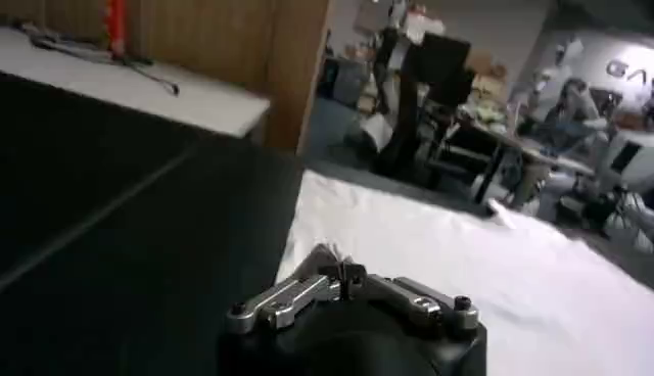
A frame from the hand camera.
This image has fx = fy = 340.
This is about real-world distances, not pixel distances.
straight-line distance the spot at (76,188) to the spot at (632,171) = 8 feet
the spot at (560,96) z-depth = 9 feet
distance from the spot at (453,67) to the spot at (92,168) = 8 feet
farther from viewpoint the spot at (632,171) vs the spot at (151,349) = The spot at (632,171)
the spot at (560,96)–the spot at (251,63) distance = 8 feet
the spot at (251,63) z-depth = 5 feet
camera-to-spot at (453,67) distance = 8 feet
